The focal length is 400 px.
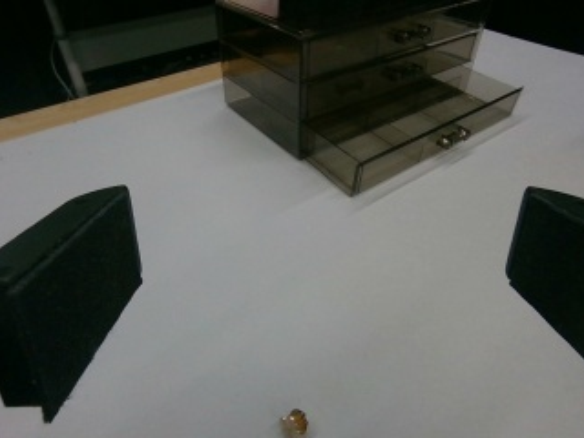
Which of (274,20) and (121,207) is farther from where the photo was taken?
(274,20)

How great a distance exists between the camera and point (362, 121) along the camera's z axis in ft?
1.217

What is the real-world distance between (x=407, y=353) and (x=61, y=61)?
170.8 cm

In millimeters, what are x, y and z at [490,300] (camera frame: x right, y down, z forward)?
(121, 50, 240)

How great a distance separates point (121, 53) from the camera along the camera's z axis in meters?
1.580

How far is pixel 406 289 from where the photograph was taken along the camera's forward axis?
247mm

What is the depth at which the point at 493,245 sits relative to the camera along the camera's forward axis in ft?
0.902

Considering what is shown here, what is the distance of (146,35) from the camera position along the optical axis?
158.5 cm

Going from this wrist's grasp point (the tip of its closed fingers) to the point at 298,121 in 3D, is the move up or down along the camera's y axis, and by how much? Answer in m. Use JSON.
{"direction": "up", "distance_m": 0.076}

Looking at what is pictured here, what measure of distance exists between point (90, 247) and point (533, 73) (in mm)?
570

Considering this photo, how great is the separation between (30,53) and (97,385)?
162.3 cm

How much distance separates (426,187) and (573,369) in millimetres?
163

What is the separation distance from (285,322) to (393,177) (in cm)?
16.5

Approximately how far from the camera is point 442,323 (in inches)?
9.00

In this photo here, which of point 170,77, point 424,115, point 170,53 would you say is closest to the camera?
point 424,115

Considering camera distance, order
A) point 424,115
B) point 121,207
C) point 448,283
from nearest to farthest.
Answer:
point 121,207 → point 448,283 → point 424,115

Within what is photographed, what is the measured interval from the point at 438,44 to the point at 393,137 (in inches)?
3.91

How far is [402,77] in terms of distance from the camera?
369 millimetres

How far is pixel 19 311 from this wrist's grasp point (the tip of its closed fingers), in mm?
70

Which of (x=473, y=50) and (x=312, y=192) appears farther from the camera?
(x=473, y=50)

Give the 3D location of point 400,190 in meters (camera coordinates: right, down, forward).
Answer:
(0.088, -0.023, 0.320)

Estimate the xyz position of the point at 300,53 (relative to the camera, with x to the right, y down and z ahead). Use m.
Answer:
(0.006, -0.122, 0.292)

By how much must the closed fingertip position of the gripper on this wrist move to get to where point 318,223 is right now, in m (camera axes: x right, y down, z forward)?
(0.014, 0.008, 0.184)

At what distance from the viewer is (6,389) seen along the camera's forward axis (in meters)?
0.061

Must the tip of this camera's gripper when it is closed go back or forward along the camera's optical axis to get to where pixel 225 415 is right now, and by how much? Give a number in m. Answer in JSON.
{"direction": "forward", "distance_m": 0.085}

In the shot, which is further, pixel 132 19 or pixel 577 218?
pixel 132 19

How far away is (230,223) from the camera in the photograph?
0.959 feet
